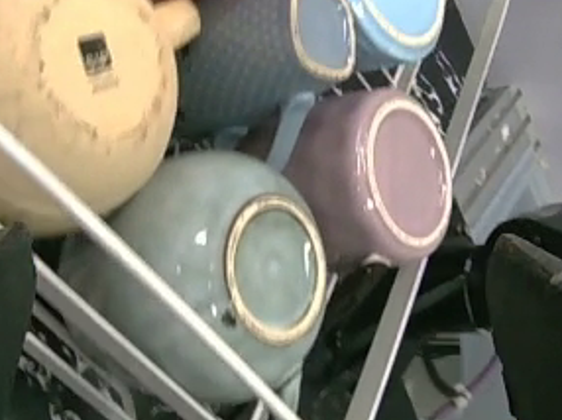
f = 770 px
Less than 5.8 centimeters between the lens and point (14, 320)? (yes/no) No.
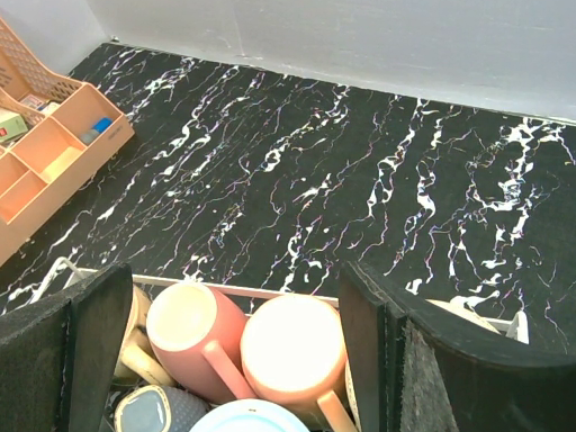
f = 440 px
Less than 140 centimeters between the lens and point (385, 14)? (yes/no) Yes.
